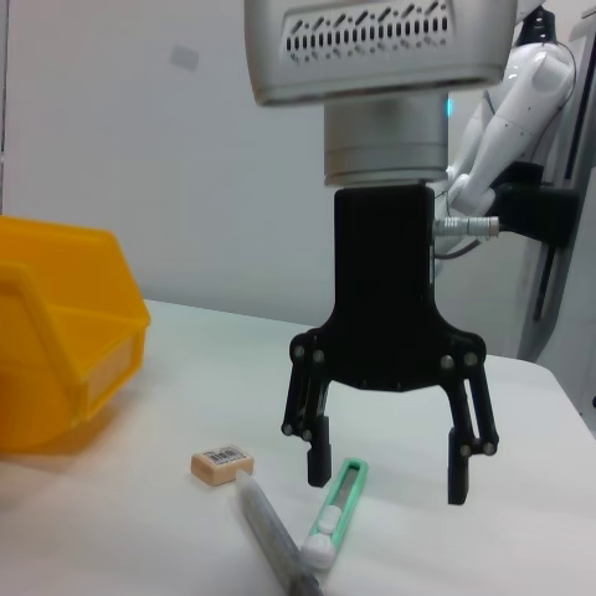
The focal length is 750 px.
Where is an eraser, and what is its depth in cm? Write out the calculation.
Location: (216, 466)
Edge pixels: (193, 473), (252, 458)
Size in the image = √((252 - 193)² + (473 - 458)²) = 61 px
True size ≈ 3.7 cm
Distance = focal length · true size / size in the image = 750 · 3.7 / 61 = 45.5 cm
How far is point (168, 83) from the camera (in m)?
0.824
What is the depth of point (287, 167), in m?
0.828
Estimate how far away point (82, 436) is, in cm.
49.5
